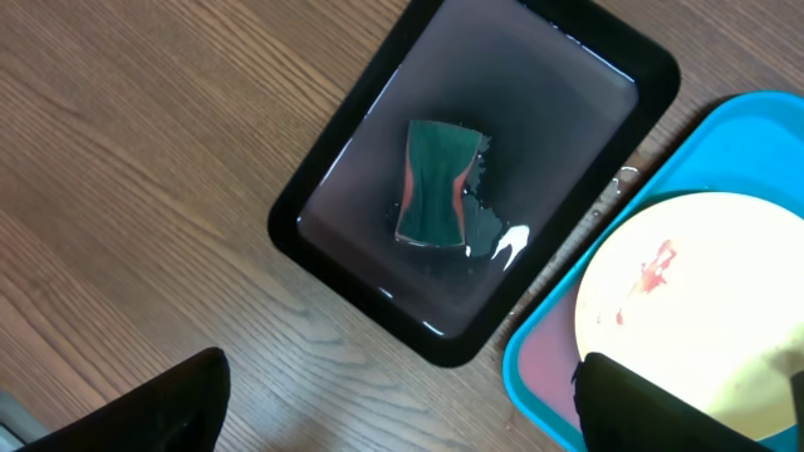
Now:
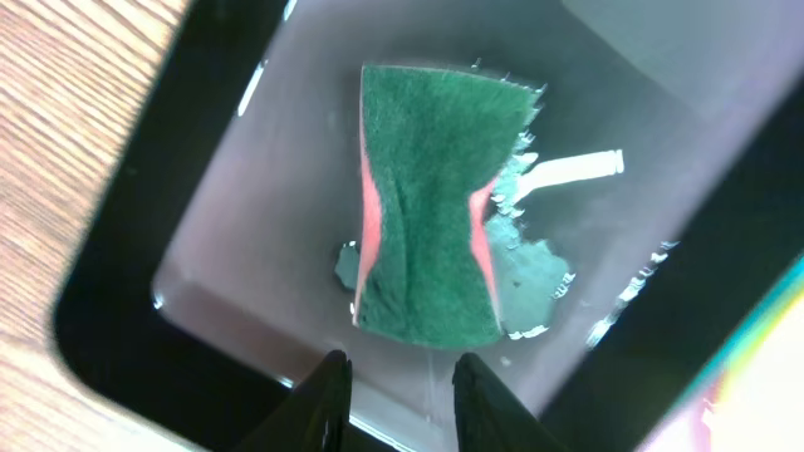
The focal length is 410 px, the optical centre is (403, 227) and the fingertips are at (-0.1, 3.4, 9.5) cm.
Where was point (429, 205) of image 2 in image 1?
[434, 181]
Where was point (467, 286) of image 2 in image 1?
[449, 219]
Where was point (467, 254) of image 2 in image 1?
[450, 204]
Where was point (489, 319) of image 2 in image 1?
[458, 235]
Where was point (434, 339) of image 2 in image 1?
[432, 242]
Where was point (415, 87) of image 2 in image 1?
[431, 130]
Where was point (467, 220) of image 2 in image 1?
[451, 190]
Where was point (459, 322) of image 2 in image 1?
[444, 234]
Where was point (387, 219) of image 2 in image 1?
[415, 186]
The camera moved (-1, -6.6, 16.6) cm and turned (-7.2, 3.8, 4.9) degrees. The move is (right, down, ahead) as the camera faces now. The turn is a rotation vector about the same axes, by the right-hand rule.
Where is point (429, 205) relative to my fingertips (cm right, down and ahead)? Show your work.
In image 1: (434, 181)
Lens distortion: small
Without the rotation = (434, 181) rotated by (7.2, -3.8, -4.9) degrees = (401, 127)
Parallax in y = 127 - 205 = -78 px
Pixels from centre = 127 - 227 = -100 px
Depth = (focal length · move down - pixels from centre · move ahead) / parallax = (410 · (-6.6) - (-100) · 16.6) / (-78) = (-2706 - (-1660)) / (-78) = -1046 / (-78) = 13.4 cm
Right of the camera = (x - centre x) · depth / focal length = (429 - 403) · 13.4 / 410 = 0.8 cm
Down from the camera = (y - centre y) · depth / focal length = (205 - 227) · 13.4 / 410 = -0.7 cm
Offset = (right, down, depth) - fingertips = (0.8, -0.7, 13.4) - (-0.1, 3.4, 9.5) = (0.9, -4.1, 3.9) cm
If I closed now, would that point be between the fingertips? no
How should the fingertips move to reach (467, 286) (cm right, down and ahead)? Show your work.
In image 1: (449, 219)
Lens distortion: small
Without the rotation = (449, 219) rotated by (7.2, -3.8, -4.9) degrees = (419, 164)
Parallax in y = 164 - 286 = -122 px
Pixels from centre = 164 - 227 = -63 px
Depth = (focal length · move down - pixels from centre · move ahead) / parallax = (410 · (-6.6) - (-63) · 16.6) / (-122) = (-2706 - (-1045.8)) / (-122) = -1660.2 / (-122) = 13.6 cm
Right of the camera = (x - centre x) · depth / focal length = (467 - 403) · 13.6 / 410 = 2.1 cm
Down from the camera = (y - centre y) · depth / focal length = (286 - 227) · 13.6 / 410 = 2.0 cm
Offset = (right, down, depth) - fingertips = (2.1, 2.0, 13.6) - (-0.1, 3.4, 9.5) = (2.2, -1.4, 4.1) cm
If I closed now, would that point be between the fingertips? no
